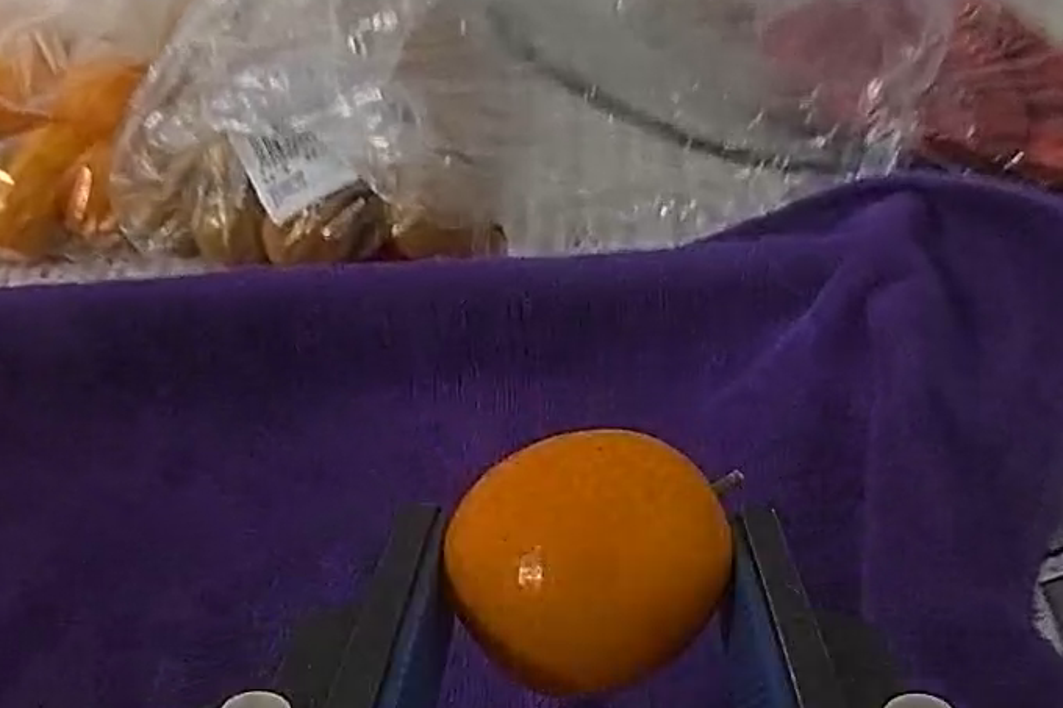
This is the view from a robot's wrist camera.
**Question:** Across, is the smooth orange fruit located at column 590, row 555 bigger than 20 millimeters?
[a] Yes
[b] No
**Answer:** [a] Yes

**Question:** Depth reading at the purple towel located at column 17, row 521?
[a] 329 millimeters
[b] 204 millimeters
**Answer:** [b] 204 millimeters

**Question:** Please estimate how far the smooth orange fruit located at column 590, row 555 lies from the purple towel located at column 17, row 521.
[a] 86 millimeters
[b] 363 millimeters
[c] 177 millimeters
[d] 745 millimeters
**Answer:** [c] 177 millimeters

